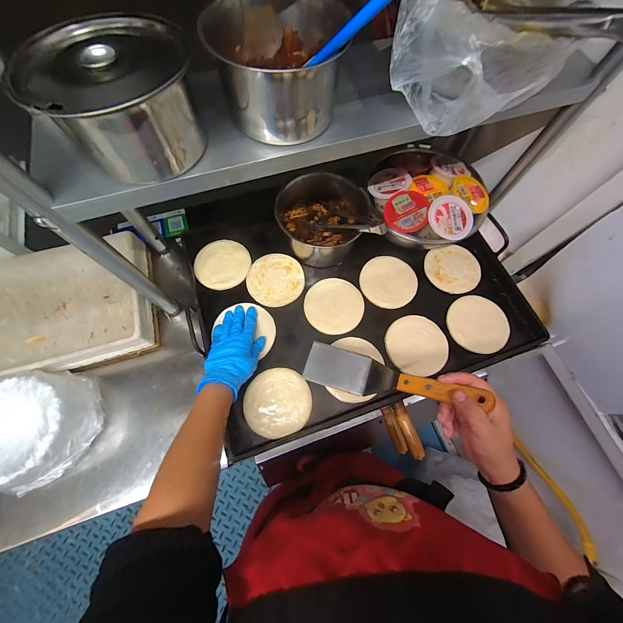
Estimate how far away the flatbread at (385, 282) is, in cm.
60.4
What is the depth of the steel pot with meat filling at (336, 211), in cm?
58.3
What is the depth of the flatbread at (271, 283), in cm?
59.6
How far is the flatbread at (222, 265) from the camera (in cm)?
60.6
